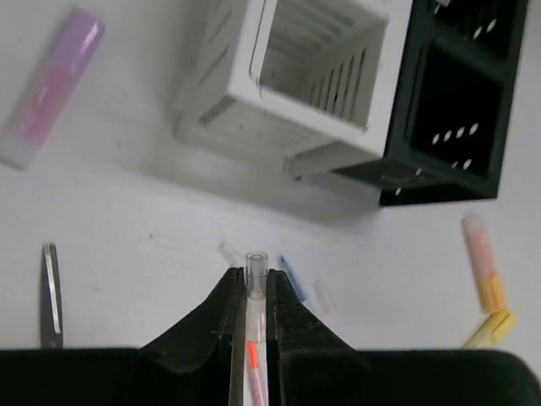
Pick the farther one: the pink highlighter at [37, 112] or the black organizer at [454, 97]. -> the black organizer
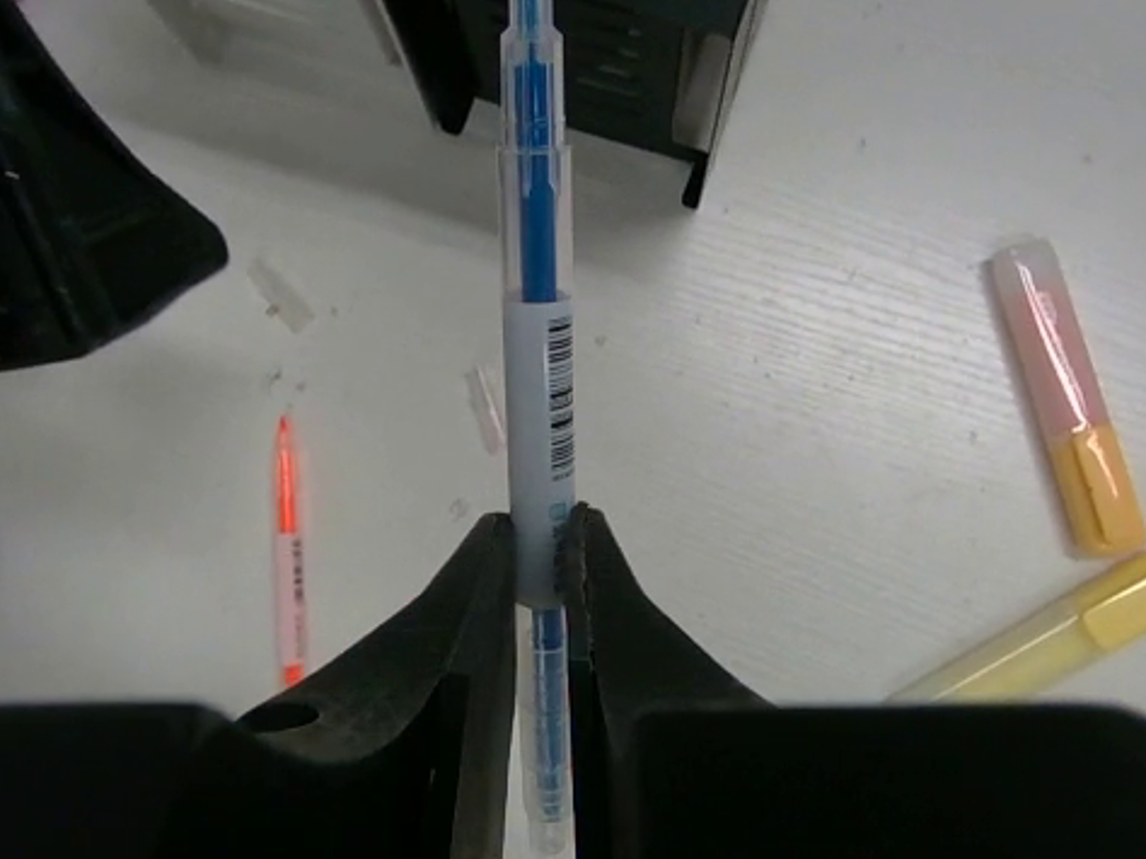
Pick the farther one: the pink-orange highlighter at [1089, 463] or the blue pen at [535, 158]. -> the pink-orange highlighter
